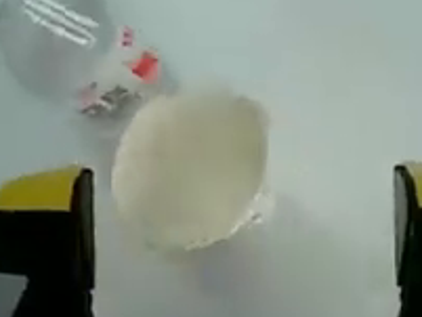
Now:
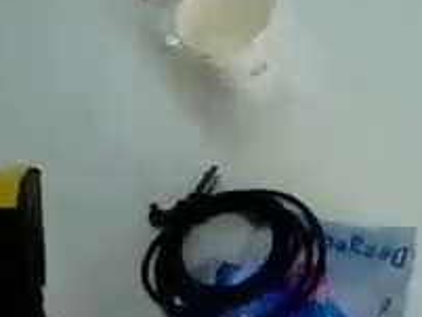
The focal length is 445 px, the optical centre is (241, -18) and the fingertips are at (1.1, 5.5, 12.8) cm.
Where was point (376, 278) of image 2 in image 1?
out of view
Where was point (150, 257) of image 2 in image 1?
out of view
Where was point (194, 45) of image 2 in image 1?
[141, 228]
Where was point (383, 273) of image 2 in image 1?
out of view
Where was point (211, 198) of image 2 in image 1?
out of view
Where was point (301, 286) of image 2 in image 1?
out of view
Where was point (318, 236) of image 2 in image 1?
out of view
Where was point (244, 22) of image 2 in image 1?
[218, 188]
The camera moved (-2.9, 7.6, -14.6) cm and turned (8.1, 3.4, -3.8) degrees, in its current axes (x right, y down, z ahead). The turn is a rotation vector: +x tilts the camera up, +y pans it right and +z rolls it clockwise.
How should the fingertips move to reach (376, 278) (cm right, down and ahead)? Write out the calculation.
In image 1: out of view, so can't triangulate
Estimated depth ≈ 22.4 cm
Right of the camera ≈ 8.5 cm
Down from the camera ≈ 18.6 cm
Offset = (right, down, depth) − fingertips = (8.5, 18.6, 22.4) − (1.1, 5.5, 12.8) = (7.4, 13.1, 9.6) cm
Between the fingers? no
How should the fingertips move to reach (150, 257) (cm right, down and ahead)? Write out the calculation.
In image 1: out of view, so can't triangulate
Estimated depth ≈ 26.6 cm
Right of the camera ≈ -6.5 cm
Down from the camera ≈ 19.5 cm
Offset = (right, down, depth) − fingertips = (-6.5, 19.5, 26.6) − (1.1, 5.5, 12.8) = (-7.6, 14.0, 13.8) cm
Between the fingers? no
